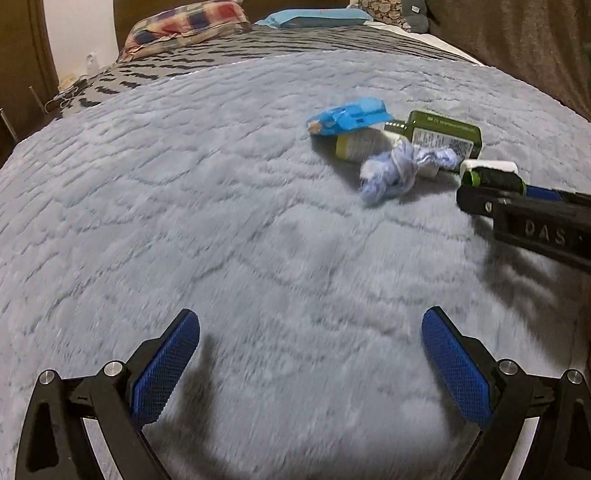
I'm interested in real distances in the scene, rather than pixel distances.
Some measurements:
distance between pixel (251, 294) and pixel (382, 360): 7.1 cm
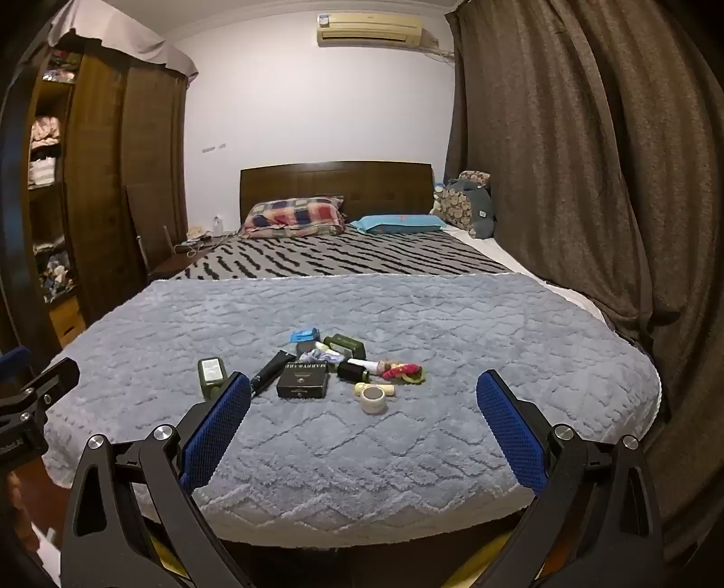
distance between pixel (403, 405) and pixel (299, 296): 47.8 cm
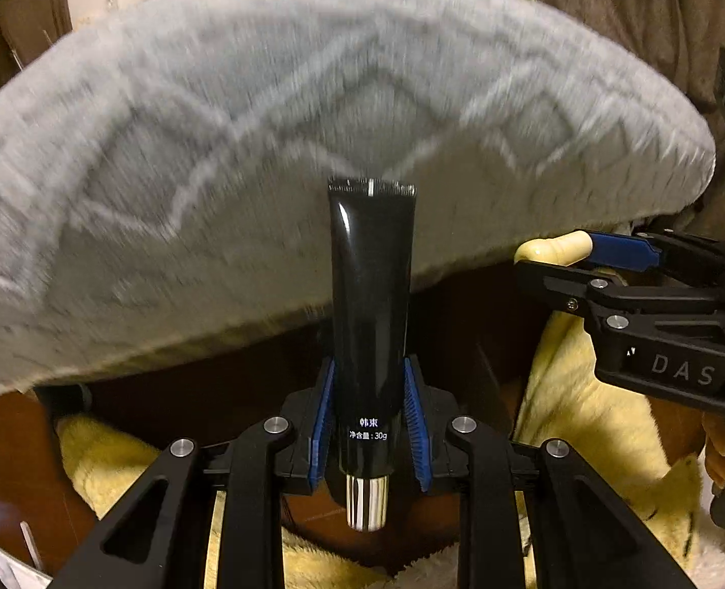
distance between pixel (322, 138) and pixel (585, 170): 18.9 cm
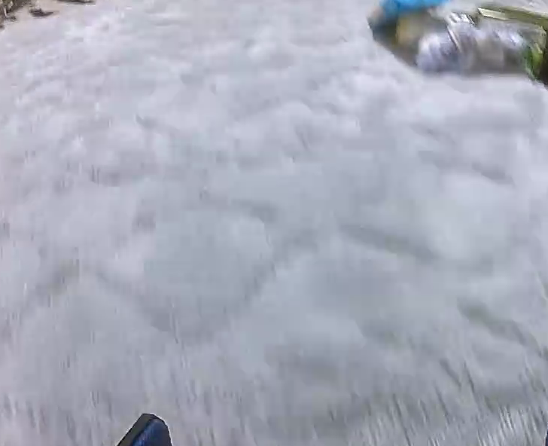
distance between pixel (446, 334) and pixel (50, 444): 13.7 cm
